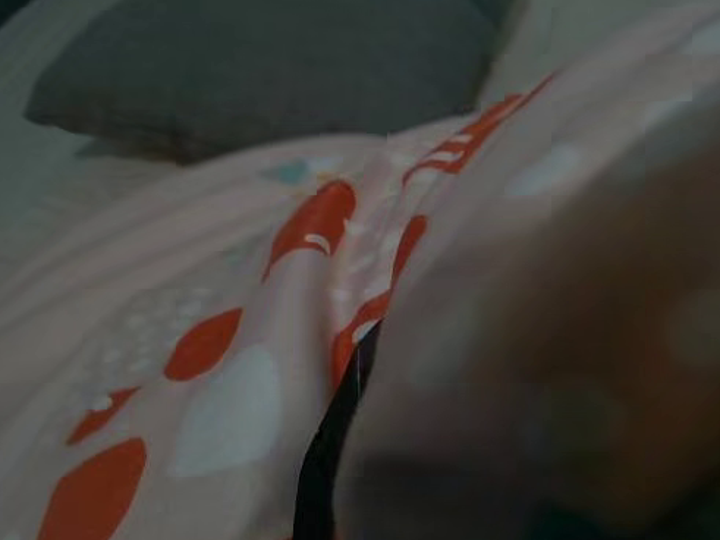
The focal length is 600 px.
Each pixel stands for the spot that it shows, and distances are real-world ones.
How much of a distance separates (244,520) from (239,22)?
46.8 centimetres

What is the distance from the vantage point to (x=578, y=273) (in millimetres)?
56

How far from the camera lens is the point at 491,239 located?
63 mm

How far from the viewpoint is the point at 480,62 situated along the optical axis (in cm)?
42.9

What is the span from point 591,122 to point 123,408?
0.108 metres

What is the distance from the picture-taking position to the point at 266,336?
0.106 metres

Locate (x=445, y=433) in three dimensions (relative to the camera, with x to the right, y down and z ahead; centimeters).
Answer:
(0.9, 1.7, 6.1)

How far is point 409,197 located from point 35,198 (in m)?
0.621

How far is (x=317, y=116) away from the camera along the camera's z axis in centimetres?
40.2

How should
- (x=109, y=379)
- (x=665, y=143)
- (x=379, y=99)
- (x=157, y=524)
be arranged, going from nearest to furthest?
(x=665, y=143) < (x=157, y=524) < (x=109, y=379) < (x=379, y=99)

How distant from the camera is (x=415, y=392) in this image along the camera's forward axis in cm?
6.3

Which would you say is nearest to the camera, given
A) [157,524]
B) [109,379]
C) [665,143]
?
[665,143]

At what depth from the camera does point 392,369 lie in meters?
0.067

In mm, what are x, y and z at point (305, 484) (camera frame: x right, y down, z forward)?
(-7, 26, 72)

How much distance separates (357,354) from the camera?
0.267ft

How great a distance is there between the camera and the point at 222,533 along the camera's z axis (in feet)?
0.263

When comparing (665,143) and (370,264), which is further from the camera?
(370,264)

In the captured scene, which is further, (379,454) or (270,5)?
(270,5)

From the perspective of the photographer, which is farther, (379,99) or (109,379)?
(379,99)

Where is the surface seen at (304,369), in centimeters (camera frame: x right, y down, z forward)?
(-0.9, 1.6, 9.6)

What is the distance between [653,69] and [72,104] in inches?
20.55

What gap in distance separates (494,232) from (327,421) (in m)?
0.032

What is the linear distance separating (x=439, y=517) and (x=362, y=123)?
1.142 feet
